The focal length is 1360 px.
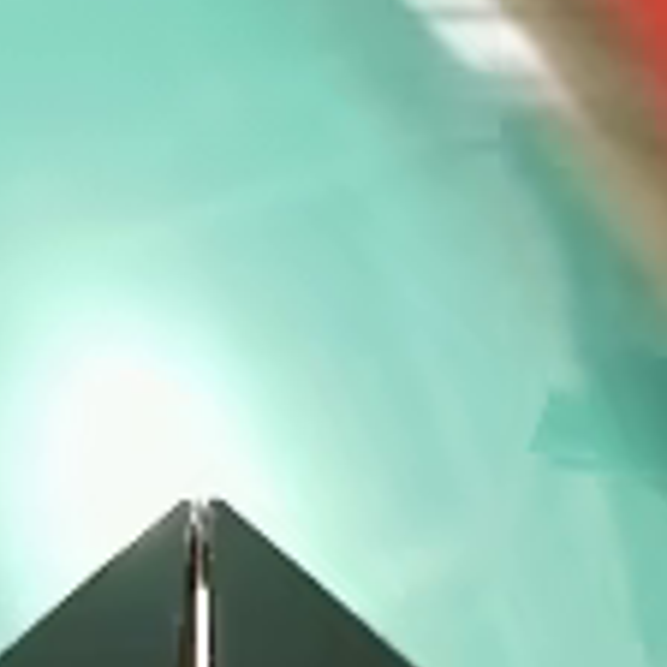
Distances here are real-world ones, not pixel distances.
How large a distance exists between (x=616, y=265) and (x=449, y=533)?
0.095m

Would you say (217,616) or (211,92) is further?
(211,92)

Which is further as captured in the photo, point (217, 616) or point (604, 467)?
point (604, 467)

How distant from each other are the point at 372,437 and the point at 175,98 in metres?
0.127

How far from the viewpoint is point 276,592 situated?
137mm

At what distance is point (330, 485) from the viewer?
439 millimetres

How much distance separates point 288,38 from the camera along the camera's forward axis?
1.434ft

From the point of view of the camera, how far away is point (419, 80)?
429 mm

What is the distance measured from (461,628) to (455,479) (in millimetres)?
46

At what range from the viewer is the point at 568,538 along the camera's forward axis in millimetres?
426

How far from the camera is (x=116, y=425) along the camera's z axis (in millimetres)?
450

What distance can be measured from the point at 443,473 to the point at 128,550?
29.2cm

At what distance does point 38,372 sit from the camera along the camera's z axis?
45.3 centimetres

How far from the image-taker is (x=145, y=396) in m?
0.448

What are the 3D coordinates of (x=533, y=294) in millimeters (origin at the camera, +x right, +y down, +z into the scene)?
(59, -12, 424)

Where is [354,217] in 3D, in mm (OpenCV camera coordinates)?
(6, -36, 434)

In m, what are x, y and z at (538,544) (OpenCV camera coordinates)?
(0.061, 0.064, 0.428)

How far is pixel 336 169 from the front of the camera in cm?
43.5

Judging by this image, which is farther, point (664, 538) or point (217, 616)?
point (664, 538)

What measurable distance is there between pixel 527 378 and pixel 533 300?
2.3cm

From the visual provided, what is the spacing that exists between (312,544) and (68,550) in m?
0.084
